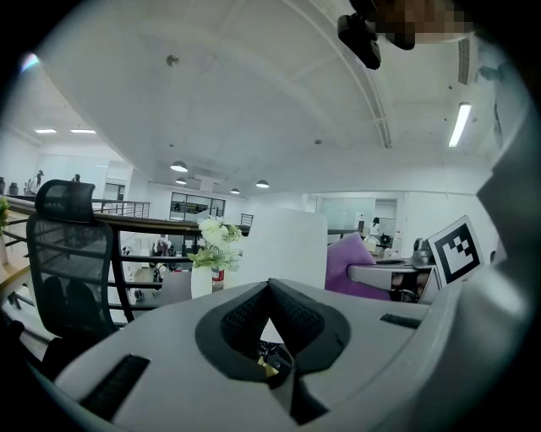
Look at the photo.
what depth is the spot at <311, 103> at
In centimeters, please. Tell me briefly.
The spot at <311, 103> lies at roughly 201.9 cm from the camera.
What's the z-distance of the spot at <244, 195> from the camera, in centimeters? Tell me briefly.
The depth of the spot at <244, 195> is 698.4 cm.
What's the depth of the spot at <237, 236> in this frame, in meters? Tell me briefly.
The distance from the camera to the spot at <237, 236> is 0.442 m.
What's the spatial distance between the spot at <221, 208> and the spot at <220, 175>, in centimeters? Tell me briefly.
The spot at <220, 175> lies at a distance from the spot at <221, 208> of about 214.2 cm.
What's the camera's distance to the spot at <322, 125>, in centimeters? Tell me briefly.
Looking through the camera, the spot at <322, 125> is about 258.7 cm away.
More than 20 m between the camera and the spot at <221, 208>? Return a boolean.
false
